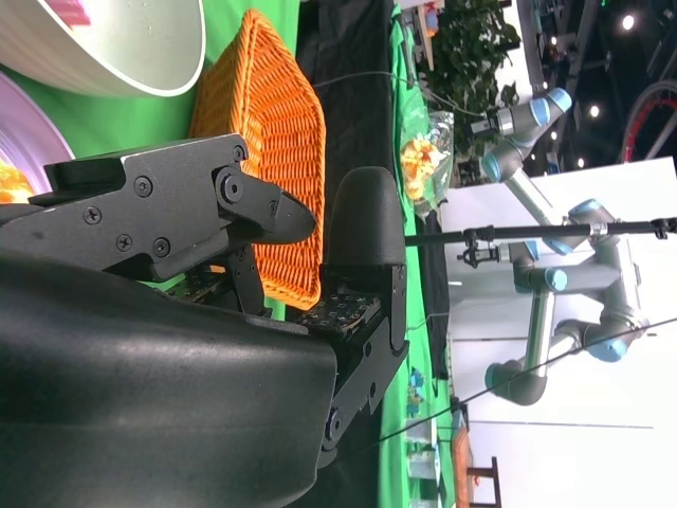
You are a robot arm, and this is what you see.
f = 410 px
Seen from the camera, the basket at (264, 137) lies at a depth of 54.3 cm.
Seen from the camera, the surface at (38, 181) lies at a depth of 26.1 cm.
Seen from the camera, the surface at (4, 141) lies at a depth of 24.5 cm.
Seen from the camera, the surface at (618, 297) lies at a depth of 141.3 cm.
Seen from the camera, the surface at (153, 321) lies at a depth of 6.9 cm.
